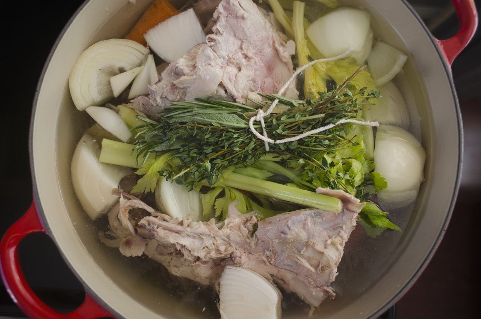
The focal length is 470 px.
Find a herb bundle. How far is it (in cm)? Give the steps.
Pixel: (247, 160)
Edge pixels: (126, 146), (370, 158)
Apparent size = √((370 - 126)² + (158 - 146)²) = 244 px
Real size ≈ 16.8 cm
Depth = focal length × real size / apparent size = 470 × 16.8 / 244 = 32.4 cm
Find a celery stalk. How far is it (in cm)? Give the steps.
Pixel: (283, 192)
Edge pixels: (224, 178), (342, 207)
Apparent size = √((342 - 224)² + (207 - 178)²) = 122 px
Real size ≈ 8.3 cm
Depth = focal length × real size / apparent size = 470 × 8.3 / 122 = 32.0 cm
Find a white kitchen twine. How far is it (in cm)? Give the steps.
Pixel: (305, 133)
Edge pixels: (253, 133), (352, 49)
Apparent size = √((352 - 253)² + (133 - 49)²) = 130 px
Real size ≈ 8.6 cm
Depth = focal length × real size / apparent size = 470 × 8.6 / 130 = 31.1 cm
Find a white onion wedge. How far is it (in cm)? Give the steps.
Pixel: (94, 178)
Edge pixels: (84, 135), (103, 214)
Apparent size = √((103 - 84)² + (214 - 135)²) = 81 px
Real size ≈ 6.0 cm
Depth = focal length × real size / apparent size = 470 × 6.0 / 81 = 34.8 cm
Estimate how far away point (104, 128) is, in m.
0.352
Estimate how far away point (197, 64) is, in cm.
32.0
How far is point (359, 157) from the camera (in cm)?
33.4
